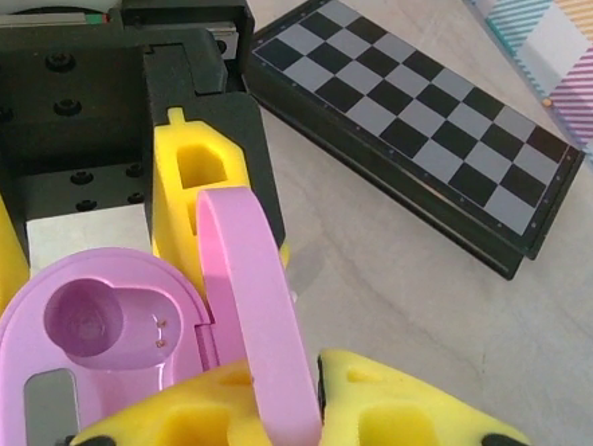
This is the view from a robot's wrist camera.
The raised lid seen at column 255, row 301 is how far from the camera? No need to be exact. Roughly 0.07 meters.
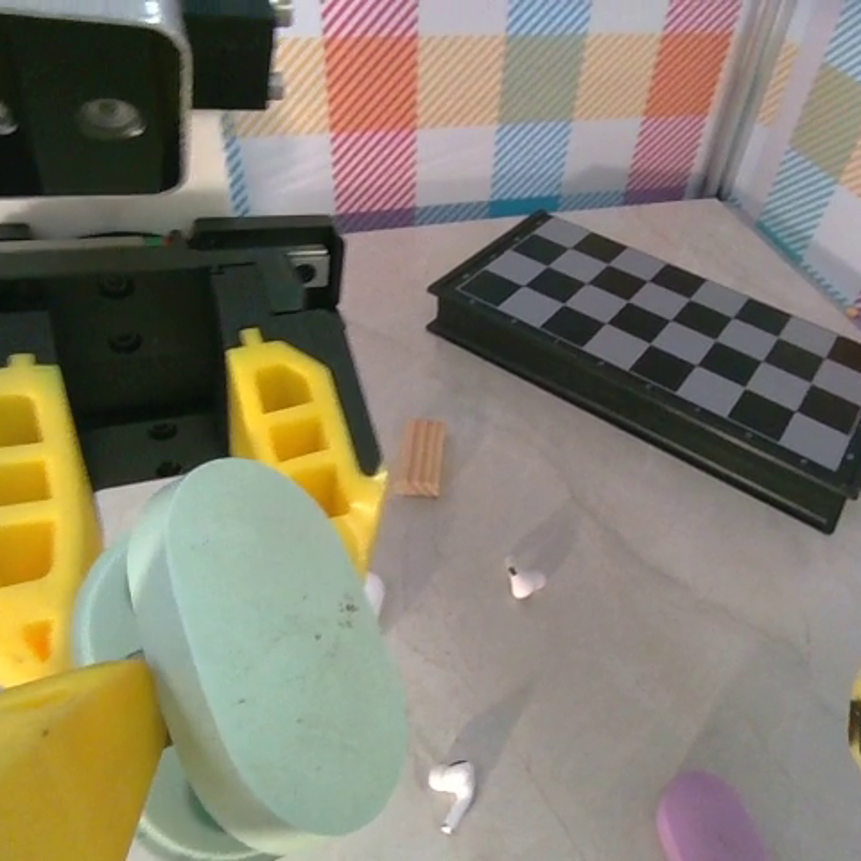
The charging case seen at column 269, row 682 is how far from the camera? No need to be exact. Roughly 0.10 meters.
